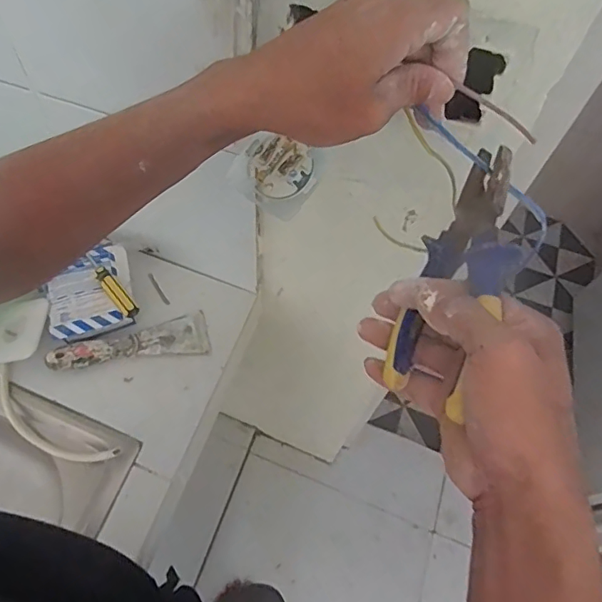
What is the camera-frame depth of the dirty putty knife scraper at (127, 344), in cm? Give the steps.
Opposite edges: (49, 368), (207, 327)
Real span across the line of sight ≈ 20.6 cm
Apparent span = sqrt((207 - 49)^2 + (368 - 327)^2) = 163 px
Focal length ≈ 510 px
Distance from the camera = focal length * real span / apparent span = 510 * 20.6 / 163 = 64.5 cm
